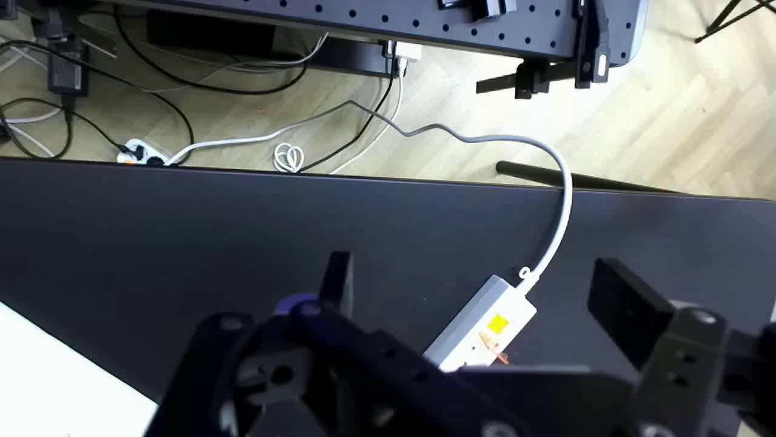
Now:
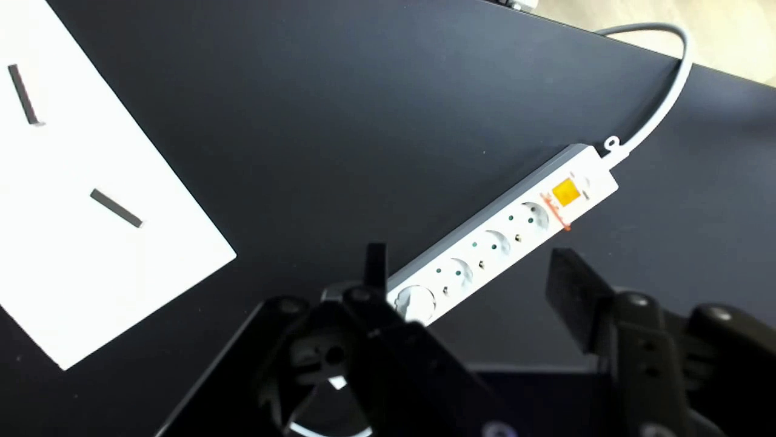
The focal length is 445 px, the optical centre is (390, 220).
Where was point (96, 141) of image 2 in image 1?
[54, 392]
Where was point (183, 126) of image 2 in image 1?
[143, 353]
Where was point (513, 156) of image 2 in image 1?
[447, 297]
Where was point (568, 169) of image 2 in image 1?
[496, 310]
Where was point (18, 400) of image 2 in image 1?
out of view
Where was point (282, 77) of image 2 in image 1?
[232, 287]
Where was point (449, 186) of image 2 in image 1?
[399, 334]
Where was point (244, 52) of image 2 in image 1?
[190, 275]
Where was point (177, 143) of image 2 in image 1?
[140, 369]
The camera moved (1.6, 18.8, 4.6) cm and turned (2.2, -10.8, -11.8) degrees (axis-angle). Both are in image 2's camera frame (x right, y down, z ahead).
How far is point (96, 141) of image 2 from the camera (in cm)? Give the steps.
In image 1: (54, 392)
Lens distortion: small
Without the rotation = (54, 392) rotated by (-2.2, 10.8, 11.8) degrees = (142, 333)
Shift in y = 333 - 141 = 192 px
Pixels from centre = 333 - 220 = 113 px
Depth = (focal length · move down - pixels from centre · move ahead) / shift = (445 · 18.8 - 113 · 4.6) / 192 = (8366 - 519.8) / 192 = 7846.2 / 192 = 40.9 cm
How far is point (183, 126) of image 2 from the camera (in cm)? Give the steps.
In image 1: (143, 353)
Lens distortion: small
Without the rotation = (143, 353) rotated by (-2.2, 10.8, 11.8) degrees = (220, 318)
Shift in y = 318 - 126 = 192 px
Pixels from centre = 318 - 220 = 98 px
Depth = (focal length · move down - pixels from centre · move ahead) / shift = (445 · 18.8 - 98 · 4.6) / 192 = (8366 - 450.8) / 192 = 7915.2 / 192 = 41.2 cm
